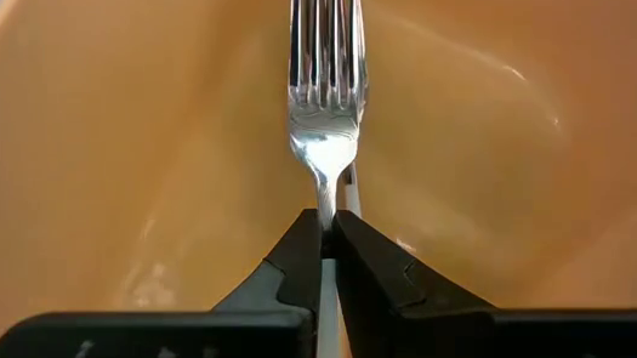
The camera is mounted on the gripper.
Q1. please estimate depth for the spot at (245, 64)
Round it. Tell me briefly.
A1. About 6 inches from the camera.

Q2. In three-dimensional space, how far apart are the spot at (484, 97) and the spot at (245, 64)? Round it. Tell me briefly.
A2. 3 inches or so.

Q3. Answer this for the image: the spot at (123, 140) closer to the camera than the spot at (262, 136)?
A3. Yes

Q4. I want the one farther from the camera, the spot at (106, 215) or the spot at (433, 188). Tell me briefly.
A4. The spot at (433, 188) lies farther out.

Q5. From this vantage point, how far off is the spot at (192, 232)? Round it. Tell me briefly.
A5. It's 5 inches away.

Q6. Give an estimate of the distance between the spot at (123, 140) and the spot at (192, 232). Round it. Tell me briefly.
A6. About 2 inches apart.

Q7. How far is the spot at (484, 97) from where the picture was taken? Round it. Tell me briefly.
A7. Approximately 6 inches.

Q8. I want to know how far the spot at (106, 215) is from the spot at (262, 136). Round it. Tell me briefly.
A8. approx 2 inches

